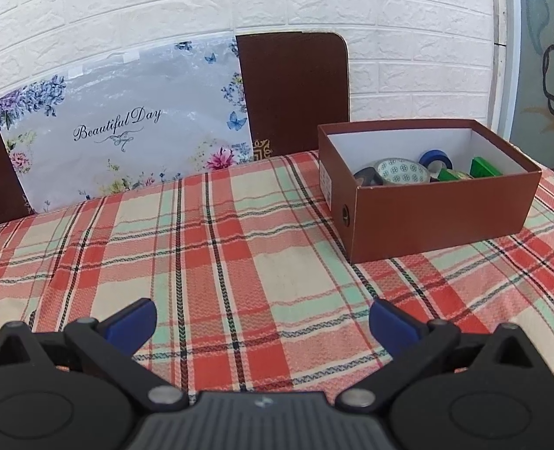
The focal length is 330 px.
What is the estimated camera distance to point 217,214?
1.543 ft

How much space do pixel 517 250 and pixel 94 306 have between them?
550 millimetres

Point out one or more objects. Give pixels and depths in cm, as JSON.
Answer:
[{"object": "floral sheet", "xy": [126, 127], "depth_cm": 52.1}, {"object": "dark roll", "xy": [366, 175], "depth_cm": 42.8}, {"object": "blue roll", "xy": [436, 158], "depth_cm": 47.0}, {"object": "brown board", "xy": [293, 92], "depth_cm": 57.5}, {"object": "table", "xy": [226, 259], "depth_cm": 39.1}, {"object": "box", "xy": [437, 210], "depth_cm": 33.7}]

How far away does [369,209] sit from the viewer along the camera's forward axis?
328mm

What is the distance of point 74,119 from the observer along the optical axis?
480 mm

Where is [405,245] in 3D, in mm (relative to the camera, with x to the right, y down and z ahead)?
(153, 25, 368)

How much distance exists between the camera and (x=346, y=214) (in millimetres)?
363

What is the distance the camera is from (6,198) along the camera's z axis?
1.659 ft

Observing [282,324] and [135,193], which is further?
[135,193]

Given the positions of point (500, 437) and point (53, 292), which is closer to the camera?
point (500, 437)

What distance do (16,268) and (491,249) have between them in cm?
69.4

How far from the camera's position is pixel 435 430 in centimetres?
4.7

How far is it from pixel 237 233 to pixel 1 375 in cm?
38.2

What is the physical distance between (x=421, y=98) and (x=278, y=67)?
14.30 inches

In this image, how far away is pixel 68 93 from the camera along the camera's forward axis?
1.493 feet

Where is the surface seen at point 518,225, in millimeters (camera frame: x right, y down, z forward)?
(350, 0, 377)

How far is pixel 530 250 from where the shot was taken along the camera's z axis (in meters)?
0.354

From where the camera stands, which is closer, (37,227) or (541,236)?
(541,236)
